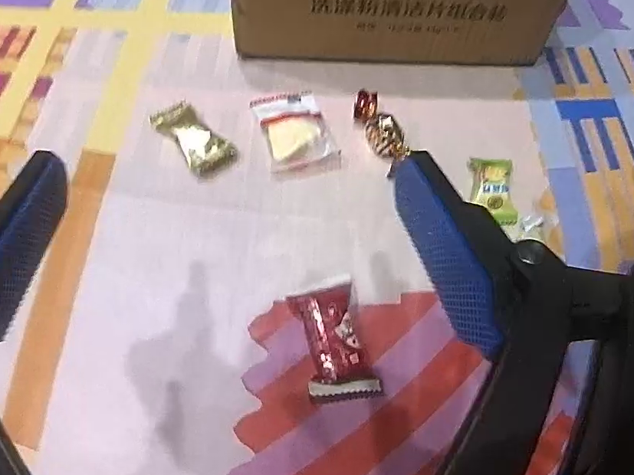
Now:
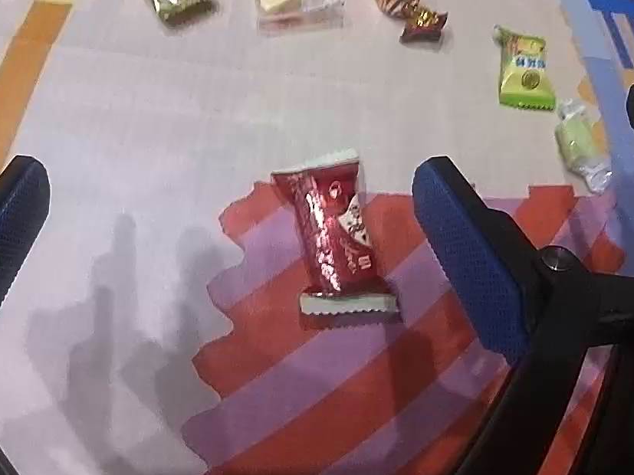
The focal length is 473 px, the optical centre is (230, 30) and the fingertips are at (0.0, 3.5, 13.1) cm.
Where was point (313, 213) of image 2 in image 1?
[316, 325]
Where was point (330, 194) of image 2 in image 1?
[328, 312]
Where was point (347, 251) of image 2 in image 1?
[341, 352]
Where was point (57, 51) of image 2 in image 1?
[109, 198]
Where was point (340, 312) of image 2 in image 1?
[338, 393]
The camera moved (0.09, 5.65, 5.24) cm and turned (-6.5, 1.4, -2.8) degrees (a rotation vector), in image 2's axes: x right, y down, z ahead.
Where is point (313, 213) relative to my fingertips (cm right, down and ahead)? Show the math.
Same point in image 1: (316, 325)
Lens distortion: too large to triangulate
Depth by eye: about 15.2 cm
Right of the camera: about 2.8 cm
Down from the camera: about 6.3 cm
Offset = (right, down, depth) - fingertips = (2.8, 6.3, 15.2) - (0.0, 3.5, 13.1) = (2.8, 2.8, 2.1) cm
Would closing now pinch that exact spot? no
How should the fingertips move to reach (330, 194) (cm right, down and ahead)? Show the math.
Same point in image 1: (328, 312)
Lens distortion: too large to triangulate
Depth by eye: about 15.4 cm
Right of the camera: about 3.4 cm
Down from the camera: about 5.7 cm
Offset = (right, down, depth) - fingertips = (3.4, 5.7, 15.4) - (0.0, 3.5, 13.1) = (3.4, 2.2, 2.3) cm
Would closing now pinch that exact spot? no
